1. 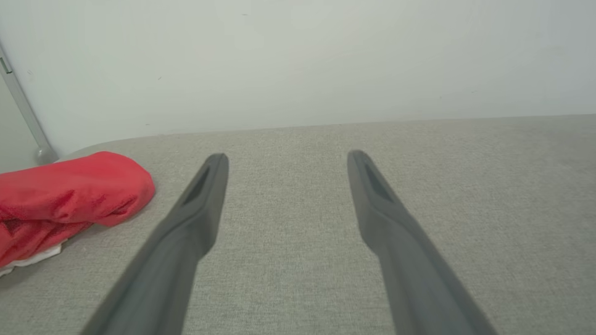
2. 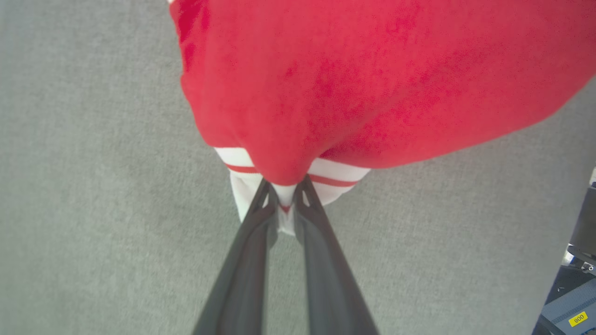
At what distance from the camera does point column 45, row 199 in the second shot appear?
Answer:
17.3 cm
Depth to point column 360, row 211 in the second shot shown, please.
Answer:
14.5 cm
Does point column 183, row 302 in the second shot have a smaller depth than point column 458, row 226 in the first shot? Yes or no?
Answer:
yes
